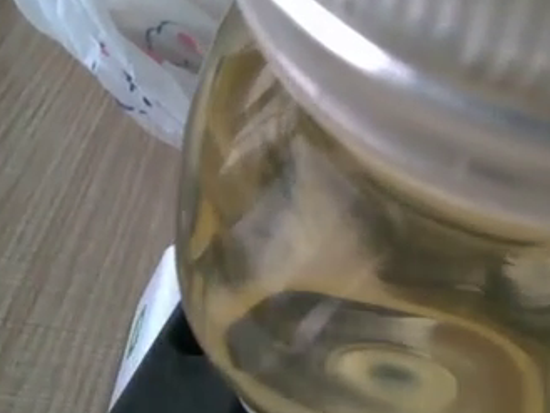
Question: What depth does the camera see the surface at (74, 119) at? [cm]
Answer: Roughly 29.7 cm from the viewpoint.

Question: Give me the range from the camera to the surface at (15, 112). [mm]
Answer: It's 288 mm away.

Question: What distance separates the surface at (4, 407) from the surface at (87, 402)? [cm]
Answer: My estimate is 2.6 cm.

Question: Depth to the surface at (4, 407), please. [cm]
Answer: Maybe 20.3 cm.

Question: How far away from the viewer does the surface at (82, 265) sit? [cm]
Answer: 24.7 cm from the camera.

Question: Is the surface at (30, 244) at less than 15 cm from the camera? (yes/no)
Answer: No.

